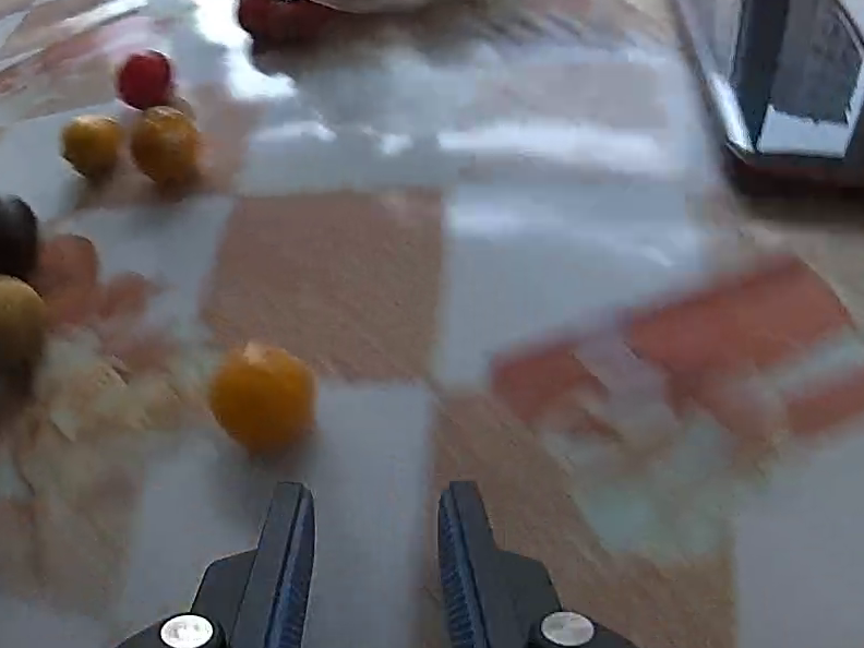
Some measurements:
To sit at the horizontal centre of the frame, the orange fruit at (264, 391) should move right.
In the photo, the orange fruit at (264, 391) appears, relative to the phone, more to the left.
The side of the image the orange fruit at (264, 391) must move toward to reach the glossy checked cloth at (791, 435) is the right.
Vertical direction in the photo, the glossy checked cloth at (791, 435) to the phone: up.
